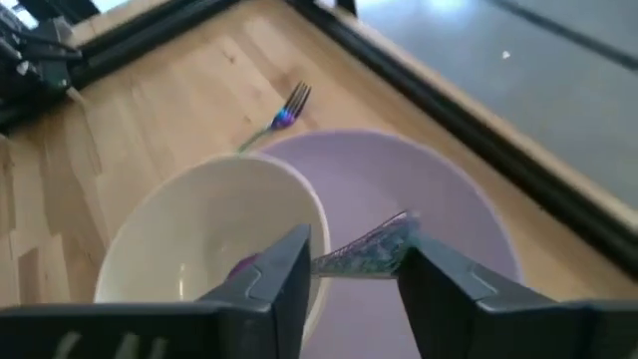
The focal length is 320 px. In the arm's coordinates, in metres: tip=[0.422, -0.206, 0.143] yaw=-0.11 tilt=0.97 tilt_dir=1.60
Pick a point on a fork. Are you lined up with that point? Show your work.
Fork: at (279, 115)
Where the gripper would land if lowered vertically: (380, 319)
Offset right in the picture ≈ -0.085 m
Offset up in the picture ≈ 0.201 m
Picture right, in the arm's axes = (cos(yaw), sin(yaw)) = (cos(-0.11), sin(-0.11)) = (0.994, -0.110)
Picture up, in the arm's axes = (-sin(yaw), cos(yaw)) = (0.110, 0.994)
Move = offset right * picture right + offset up * picture up = -0.085 * (0.994, -0.110) + 0.201 * (0.110, 0.994) = (-0.062, 0.209) m
Target = tip + move = (0.422, -0.206) + (-0.062, 0.209) = (0.360, 0.003) m
Distance to move = sqrt((-0.062)^2 + 0.209^2) = 0.218 m
Lined up (within 0.02 m)? 0.218 >= 0.02, so no
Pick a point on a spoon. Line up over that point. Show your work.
Spoon: at (372, 251)
Where the gripper would land if lowered vertically: (380, 319)
Offset right in the picture ≈ 0.005 m (measured parallel to the ground, though from here the point appears left of the landing spot)
Offset up in the picture ≈ -0.010 m (measured parallel to the ground, though from here the point appears above the landing spot)
Picture right, in the arm's axes = (cos(yaw), sin(yaw)) = (cos(-0.11), sin(-0.11)) = (0.994, -0.110)
Picture up, in the arm's axes = (-sin(yaw), cos(yaw)) = (0.110, 0.994)
Move = offset right * picture right + offset up * picture up = 0.005 * (0.994, -0.110) + (-0.010) * (0.110, 0.994) = (0.004, -0.010) m
Target = tip + move = (0.422, -0.206) + (0.004, -0.010) = (0.426, -0.216) m
Distance to move = sqrt(0.004^2 + (-0.010)^2) = 0.011 m
Lined up already (within 0.02 m)? 0.011 < 0.02, so yes
